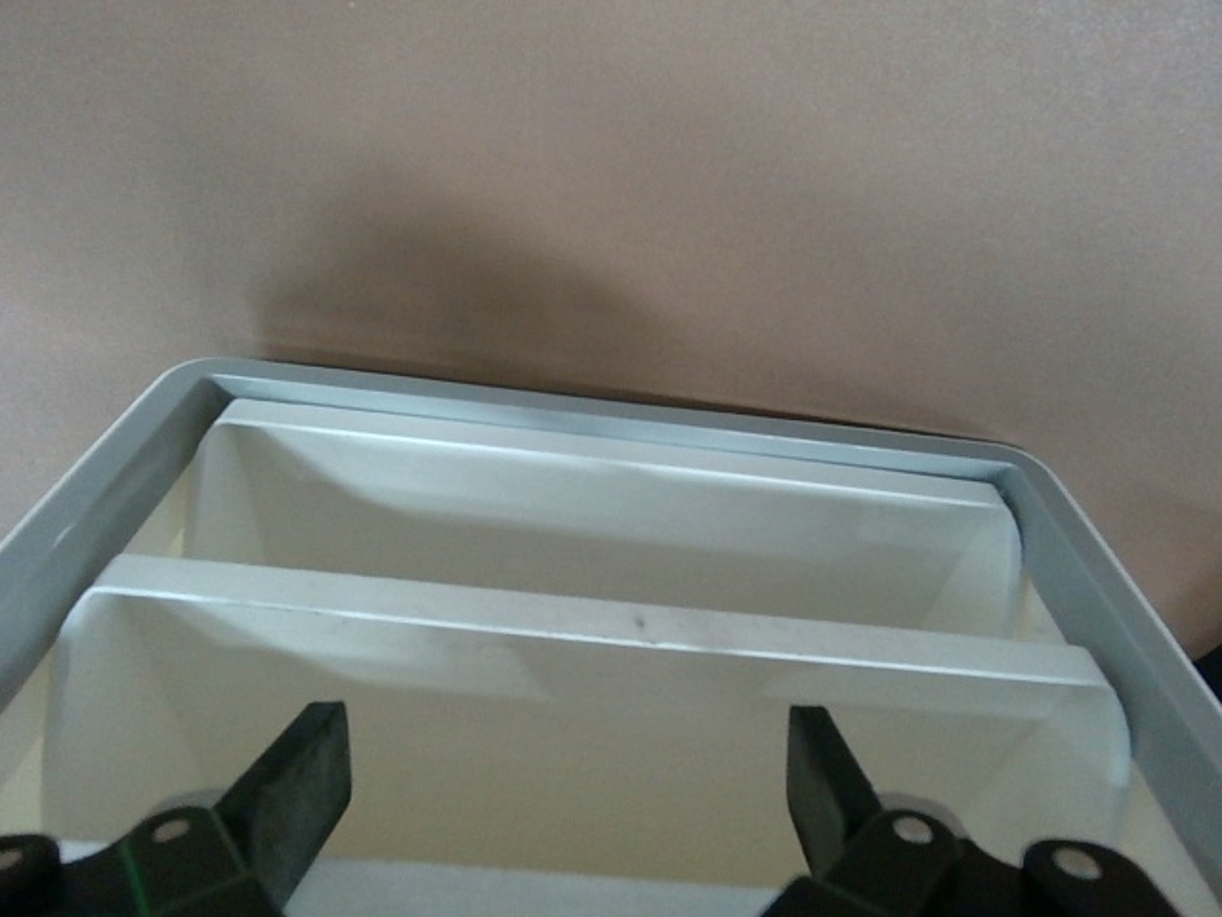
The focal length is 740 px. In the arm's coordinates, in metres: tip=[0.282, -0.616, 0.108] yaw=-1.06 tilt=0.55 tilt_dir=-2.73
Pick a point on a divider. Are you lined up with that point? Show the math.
Divider: pixel (571, 640)
Where the gripper would land: (579, 668)
Offset right in the picture ≈ -0.001 m
Offset up in the picture ≈ 0.010 m
Picture right, in the arm's axes = (cos(yaw), sin(yaw)) = (cos(-1.06), sin(-1.06)) = (0.489, -0.872)
Picture up, in the arm's axes = (-sin(yaw), cos(yaw)) = (0.872, 0.489)
Move = offset right × picture right + offset up × picture up = -0.001 × (0.489, -0.872) + 0.010 × (0.872, 0.489) = (0.008, 0.006) m
Target = tip + move = (0.282, -0.616) + (0.008, 0.006) = (0.290, -0.610) m
Length of the move = √(0.008² + 0.006²) = 0.010 m
Lined up (within 0.02 m)? 0.010 < 0.02, so yes
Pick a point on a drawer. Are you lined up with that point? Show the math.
Drawer: pixel (571, 405)
Where the gripper would land: (579, 668)
Offset right in the picture ≈ -0.009 m
Offset up in the picture ≈ 0.022 m
Picture right, in the arm's axes = (cos(yaw), sin(yaw)) = (cos(-1.06), sin(-1.06)) = (0.489, -0.872)
Picture up, in the arm's axes = (-sin(yaw), cos(yaw)) = (0.872, 0.489)
Move = offset right × picture right + offset up × picture up = -0.009 × (0.489, -0.872) + 0.022 × (0.872, 0.489) = (0.015, 0.019) m
Target = tip + move = (0.282, -0.616) + (0.015, 0.019) = (0.297, -0.597) m
Length of the move = √(0.015² + 0.019²) = 0.024 m
Lined up (within 0.02 m)? 0.024 ≥ 0.02, so no
